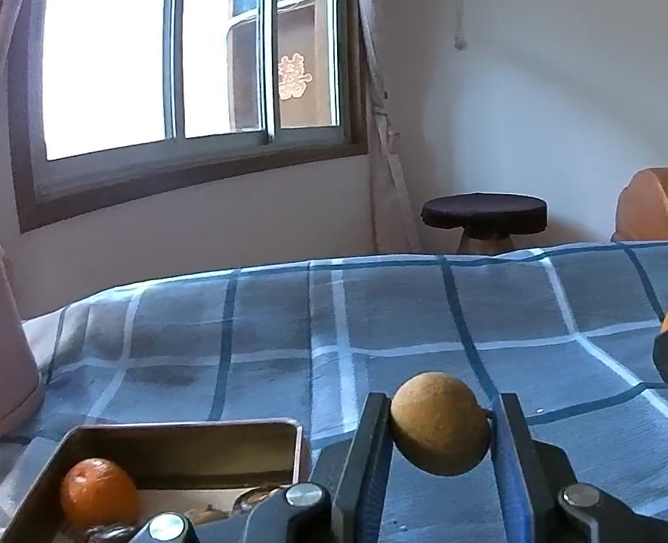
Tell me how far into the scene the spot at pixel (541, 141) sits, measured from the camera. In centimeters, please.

226.2 centimeters.

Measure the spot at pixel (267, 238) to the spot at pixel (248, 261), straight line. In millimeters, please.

141 millimeters.

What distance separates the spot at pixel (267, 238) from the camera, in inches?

71.8 inches.

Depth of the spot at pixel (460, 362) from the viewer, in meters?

0.350 meters.

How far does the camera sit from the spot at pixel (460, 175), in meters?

2.560 meters.

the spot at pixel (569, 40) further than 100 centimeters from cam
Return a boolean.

True

